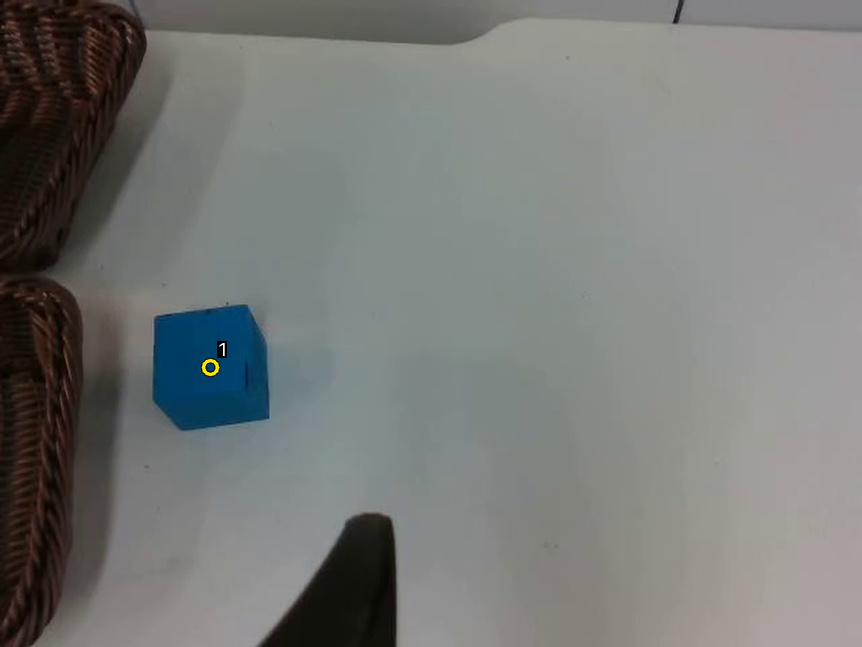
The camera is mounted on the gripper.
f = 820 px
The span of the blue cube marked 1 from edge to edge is 2.6 inches.
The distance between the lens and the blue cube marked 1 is 16.7 inches.
